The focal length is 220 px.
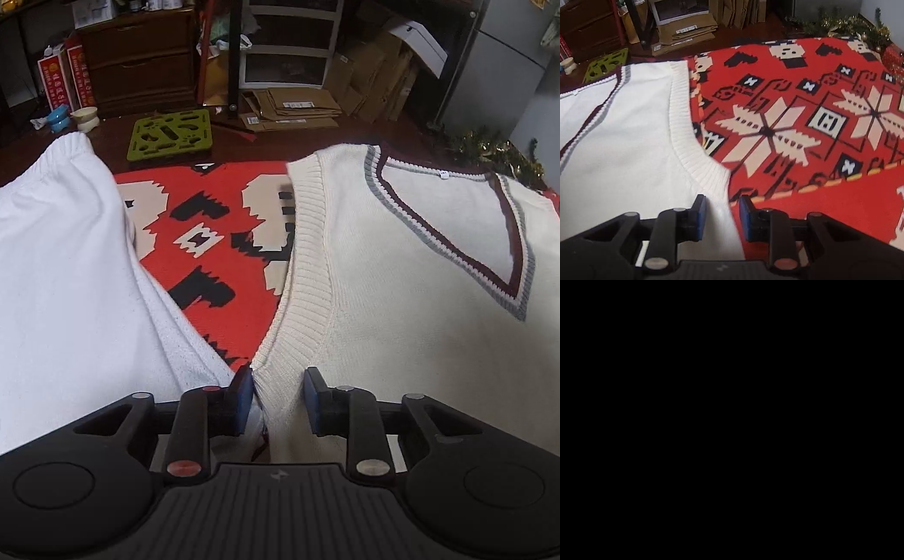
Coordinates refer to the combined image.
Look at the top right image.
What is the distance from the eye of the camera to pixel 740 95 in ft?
0.80

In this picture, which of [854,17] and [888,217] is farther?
[854,17]

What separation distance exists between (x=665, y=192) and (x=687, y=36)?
50.74 inches

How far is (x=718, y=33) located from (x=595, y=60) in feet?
2.97

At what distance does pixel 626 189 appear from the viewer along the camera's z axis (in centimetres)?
18.2

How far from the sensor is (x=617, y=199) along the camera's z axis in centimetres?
17.7

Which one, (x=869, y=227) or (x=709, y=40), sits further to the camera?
(x=709, y=40)

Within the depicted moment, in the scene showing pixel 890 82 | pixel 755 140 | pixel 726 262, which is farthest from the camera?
pixel 890 82

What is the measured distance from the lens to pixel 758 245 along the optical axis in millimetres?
151

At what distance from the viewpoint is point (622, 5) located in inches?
41.47

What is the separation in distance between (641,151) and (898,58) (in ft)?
4.05

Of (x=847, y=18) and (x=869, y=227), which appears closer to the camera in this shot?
(x=869, y=227)

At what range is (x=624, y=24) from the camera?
1.17m

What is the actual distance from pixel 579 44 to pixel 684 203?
5.450ft

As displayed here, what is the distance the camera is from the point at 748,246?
0.15m

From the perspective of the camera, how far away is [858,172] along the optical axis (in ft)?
0.59

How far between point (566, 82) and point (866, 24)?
207.5cm

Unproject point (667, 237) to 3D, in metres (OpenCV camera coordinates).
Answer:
(-0.023, 0.034, 0.070)

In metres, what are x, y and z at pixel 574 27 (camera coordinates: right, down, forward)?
(-1.075, -0.797, 1.089)

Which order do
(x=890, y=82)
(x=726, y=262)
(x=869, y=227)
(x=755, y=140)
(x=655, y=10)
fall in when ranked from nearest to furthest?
1. (x=726, y=262)
2. (x=869, y=227)
3. (x=755, y=140)
4. (x=890, y=82)
5. (x=655, y=10)

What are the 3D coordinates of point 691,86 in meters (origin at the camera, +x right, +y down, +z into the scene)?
(-0.049, -0.065, 0.261)

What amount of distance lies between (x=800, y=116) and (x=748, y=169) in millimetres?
82

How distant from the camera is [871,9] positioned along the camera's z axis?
1.08 m
